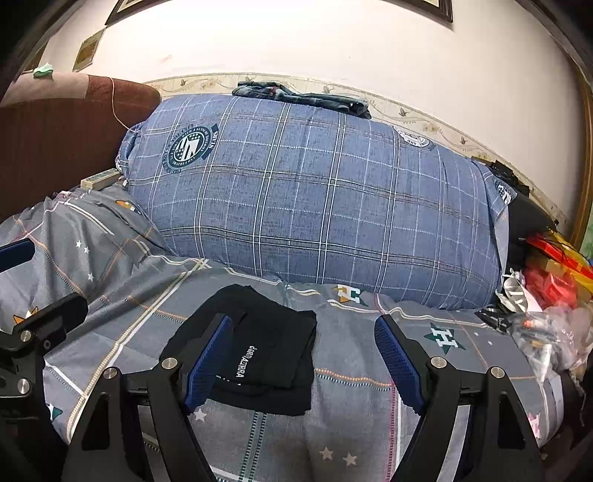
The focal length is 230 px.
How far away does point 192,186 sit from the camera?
1.665 feet

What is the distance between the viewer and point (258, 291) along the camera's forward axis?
1.519 ft

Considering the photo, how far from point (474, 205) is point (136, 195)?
3.250 ft

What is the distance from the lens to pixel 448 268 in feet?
1.77

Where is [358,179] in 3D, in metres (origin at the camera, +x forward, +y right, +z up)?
(0.521, 0.137, 0.183)

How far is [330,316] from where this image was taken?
1.362ft

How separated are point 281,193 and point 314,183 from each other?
81 millimetres

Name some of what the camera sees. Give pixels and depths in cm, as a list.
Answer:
- black pants [256, 352]: 26.1 cm
- blue plaid duvet [315, 193]: 52.0 cm
- grey bedsheet [352, 426]: 21.8 cm

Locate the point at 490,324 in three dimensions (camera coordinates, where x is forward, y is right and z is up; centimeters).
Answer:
(46.5, 53.9, -19.8)

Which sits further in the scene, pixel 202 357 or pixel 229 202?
pixel 229 202

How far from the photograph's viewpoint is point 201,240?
52.6 cm

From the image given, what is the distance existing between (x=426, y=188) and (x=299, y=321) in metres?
0.48

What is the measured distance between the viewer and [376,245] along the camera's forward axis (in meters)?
0.53

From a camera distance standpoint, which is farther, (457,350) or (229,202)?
(229,202)

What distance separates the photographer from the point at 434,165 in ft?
1.73

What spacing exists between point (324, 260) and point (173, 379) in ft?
1.60

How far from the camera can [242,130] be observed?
0.50 meters

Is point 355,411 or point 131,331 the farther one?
point 131,331
